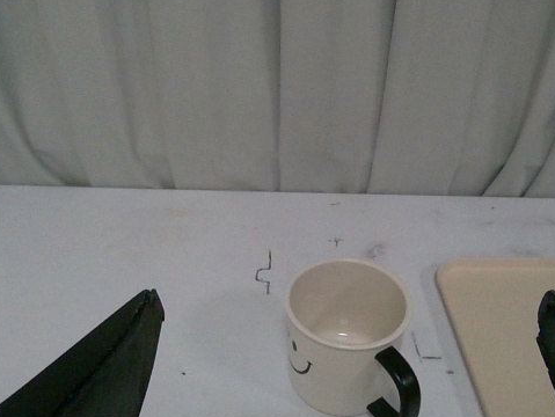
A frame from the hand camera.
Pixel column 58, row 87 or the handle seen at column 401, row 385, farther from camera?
pixel column 58, row 87
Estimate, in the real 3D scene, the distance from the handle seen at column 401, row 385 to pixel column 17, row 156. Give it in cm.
roughly 55.6 centimeters
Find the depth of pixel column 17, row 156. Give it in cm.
roughly 61.3 centimeters
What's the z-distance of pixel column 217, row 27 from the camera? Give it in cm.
roughly 48.1 centimeters
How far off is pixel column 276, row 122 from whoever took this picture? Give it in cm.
roughly 55.2 centimeters
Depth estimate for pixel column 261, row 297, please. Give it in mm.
roughly 464 millimeters
